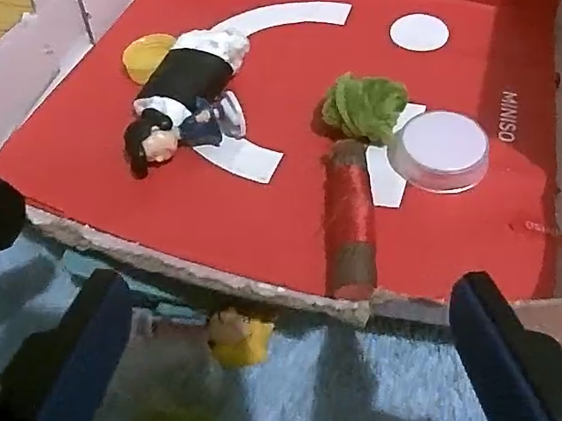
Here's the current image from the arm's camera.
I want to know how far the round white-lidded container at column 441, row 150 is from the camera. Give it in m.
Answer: That's 0.217 m.
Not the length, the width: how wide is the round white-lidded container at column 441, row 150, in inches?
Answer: It's about 1.7 in across.
